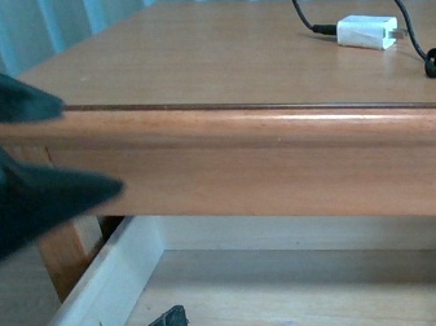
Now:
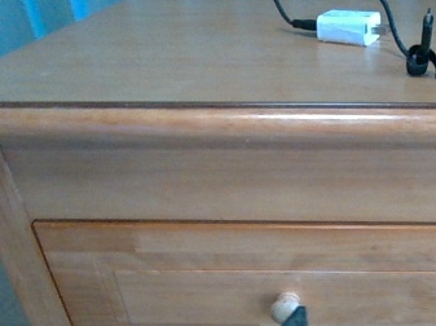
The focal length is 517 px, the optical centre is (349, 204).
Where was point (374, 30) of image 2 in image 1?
[391, 34]
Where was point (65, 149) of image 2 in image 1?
[107, 149]
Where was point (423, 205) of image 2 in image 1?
out of view
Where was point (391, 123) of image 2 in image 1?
[414, 122]
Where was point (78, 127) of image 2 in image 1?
[121, 128]
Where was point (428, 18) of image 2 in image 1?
out of view
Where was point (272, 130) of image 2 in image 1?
[302, 129]
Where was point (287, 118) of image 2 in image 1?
[317, 118]
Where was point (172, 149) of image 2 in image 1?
[208, 148]
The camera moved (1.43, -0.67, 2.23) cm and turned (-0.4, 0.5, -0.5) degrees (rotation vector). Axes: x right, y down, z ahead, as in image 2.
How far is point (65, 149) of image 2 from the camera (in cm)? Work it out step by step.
Match in image 1: (107, 149)
Lens distortion: small
Without the rotation = (107, 149) rotated by (0.4, -0.5, 0.5) degrees = (102, 143)
Parallax in x = 102 - 65 = 37 px
Pixels from centre = 102 - 349 = -247 px
Depth = (focal length * move right - pixels from centre * move ahead) / parallax = (517 * 1.43 - (-247) * 2.23) / 37 = (739.31 - (-550.81)) / 37 = 1290.12 / 37 = 34.9 cm
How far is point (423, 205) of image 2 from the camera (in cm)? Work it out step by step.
Match in image 1: out of view, so can't triangulate
Depth: about 35.9 cm
